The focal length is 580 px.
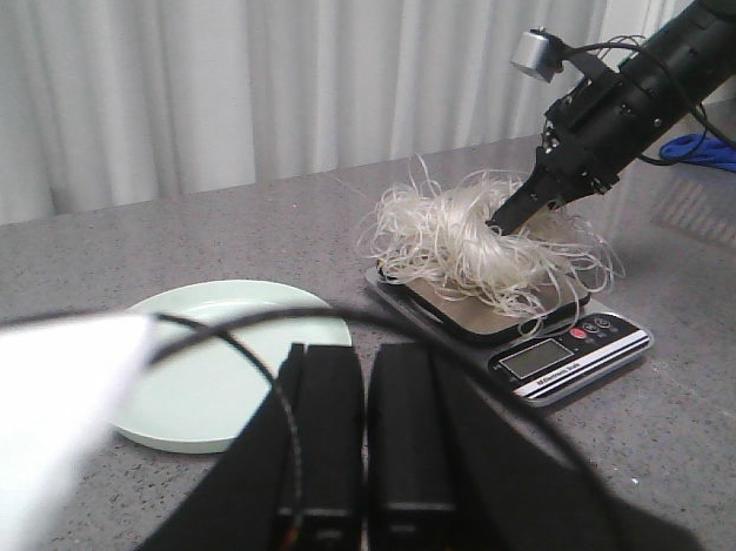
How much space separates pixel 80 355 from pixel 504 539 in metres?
0.12

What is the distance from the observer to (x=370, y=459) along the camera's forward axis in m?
0.09

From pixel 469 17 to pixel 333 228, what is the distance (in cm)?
42.6

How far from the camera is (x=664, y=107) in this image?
405 mm

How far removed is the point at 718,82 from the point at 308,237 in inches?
15.55

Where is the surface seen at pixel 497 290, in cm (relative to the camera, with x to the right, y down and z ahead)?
(10.0, 1.2, 44.4)

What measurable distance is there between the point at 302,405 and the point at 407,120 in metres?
0.81

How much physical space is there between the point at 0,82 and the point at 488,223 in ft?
1.66

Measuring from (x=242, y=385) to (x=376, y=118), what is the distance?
1.789 feet

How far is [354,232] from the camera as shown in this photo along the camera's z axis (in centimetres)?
64.2

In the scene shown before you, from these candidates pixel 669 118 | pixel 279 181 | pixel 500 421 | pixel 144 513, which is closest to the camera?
pixel 500 421

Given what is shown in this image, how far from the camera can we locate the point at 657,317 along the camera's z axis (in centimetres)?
50.5

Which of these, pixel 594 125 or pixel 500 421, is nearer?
pixel 500 421

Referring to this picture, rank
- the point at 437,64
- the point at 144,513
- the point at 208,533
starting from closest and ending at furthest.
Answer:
the point at 208,533 < the point at 144,513 < the point at 437,64

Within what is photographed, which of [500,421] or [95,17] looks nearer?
[500,421]

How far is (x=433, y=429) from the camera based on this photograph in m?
0.09

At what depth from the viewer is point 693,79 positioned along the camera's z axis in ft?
1.30

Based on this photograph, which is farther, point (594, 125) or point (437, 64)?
point (437, 64)

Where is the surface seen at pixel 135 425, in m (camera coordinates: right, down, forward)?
(-0.142, 0.091, 0.359)

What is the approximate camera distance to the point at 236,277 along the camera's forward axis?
1.783ft

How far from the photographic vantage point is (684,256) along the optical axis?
0.61m

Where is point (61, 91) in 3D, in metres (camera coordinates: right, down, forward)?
(-0.332, -0.200, 0.622)

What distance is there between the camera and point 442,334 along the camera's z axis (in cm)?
43.5
